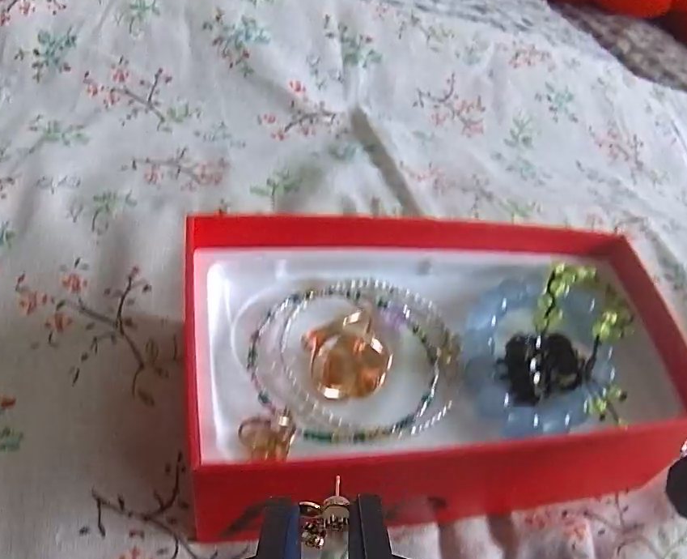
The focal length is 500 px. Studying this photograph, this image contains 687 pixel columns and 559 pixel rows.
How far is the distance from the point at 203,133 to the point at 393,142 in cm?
11.7

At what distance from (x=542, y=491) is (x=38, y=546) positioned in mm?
168

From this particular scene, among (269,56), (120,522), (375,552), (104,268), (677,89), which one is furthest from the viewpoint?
(677,89)

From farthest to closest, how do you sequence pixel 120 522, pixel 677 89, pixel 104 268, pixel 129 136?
1. pixel 677 89
2. pixel 129 136
3. pixel 104 268
4. pixel 120 522

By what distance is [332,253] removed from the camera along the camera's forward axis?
0.214m

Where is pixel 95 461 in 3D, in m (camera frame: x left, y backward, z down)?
(0.082, -0.178, 0.058)

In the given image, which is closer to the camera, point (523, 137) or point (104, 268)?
point (104, 268)

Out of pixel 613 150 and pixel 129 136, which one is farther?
pixel 613 150

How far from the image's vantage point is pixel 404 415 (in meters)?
0.180

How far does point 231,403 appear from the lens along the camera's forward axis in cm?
16.8

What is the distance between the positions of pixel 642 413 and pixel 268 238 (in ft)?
0.484

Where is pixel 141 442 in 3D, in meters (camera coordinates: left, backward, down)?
(0.069, -0.189, 0.054)

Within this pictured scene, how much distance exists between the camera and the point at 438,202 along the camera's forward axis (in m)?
0.317

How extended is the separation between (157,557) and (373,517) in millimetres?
95

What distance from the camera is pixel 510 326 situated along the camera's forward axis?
0.210 metres

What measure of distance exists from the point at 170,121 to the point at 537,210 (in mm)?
228

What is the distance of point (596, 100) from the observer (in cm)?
46.6

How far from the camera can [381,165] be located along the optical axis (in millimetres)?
344

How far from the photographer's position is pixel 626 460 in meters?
0.184

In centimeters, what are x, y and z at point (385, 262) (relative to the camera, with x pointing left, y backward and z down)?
(-1.5, -21.8, -0.6)

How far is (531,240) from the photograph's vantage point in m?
0.229

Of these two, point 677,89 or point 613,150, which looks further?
point 677,89

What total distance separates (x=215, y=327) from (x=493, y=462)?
0.308ft
